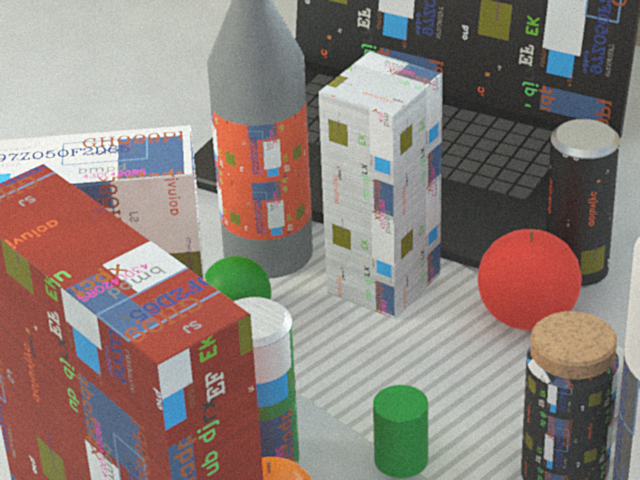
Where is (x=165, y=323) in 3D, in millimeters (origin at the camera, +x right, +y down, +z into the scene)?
(-83, 45, 891)

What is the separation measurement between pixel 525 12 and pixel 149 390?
0.742 meters

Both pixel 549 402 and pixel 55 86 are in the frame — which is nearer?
pixel 549 402

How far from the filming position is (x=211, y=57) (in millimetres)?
1290

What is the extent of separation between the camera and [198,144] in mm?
1550

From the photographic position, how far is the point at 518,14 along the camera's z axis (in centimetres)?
151.5

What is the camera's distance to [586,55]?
1498mm

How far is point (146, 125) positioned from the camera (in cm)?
158.0

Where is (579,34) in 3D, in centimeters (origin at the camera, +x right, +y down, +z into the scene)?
(23.3, -18.4, 149.4)

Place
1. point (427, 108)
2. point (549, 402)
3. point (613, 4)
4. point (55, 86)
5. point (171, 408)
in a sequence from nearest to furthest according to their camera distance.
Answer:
1. point (171, 408)
2. point (549, 402)
3. point (427, 108)
4. point (613, 4)
5. point (55, 86)

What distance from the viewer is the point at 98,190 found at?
3.767ft

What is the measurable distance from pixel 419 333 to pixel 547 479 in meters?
0.209

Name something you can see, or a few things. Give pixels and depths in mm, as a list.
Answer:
- can (583, 193): 1295 mm
- jar (569, 398): 1096 mm

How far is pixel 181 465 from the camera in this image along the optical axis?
2.995 ft

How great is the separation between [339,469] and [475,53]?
50.8cm

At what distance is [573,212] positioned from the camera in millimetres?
1307

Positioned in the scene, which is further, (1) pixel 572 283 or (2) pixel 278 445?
(1) pixel 572 283

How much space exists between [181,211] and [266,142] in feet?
0.516
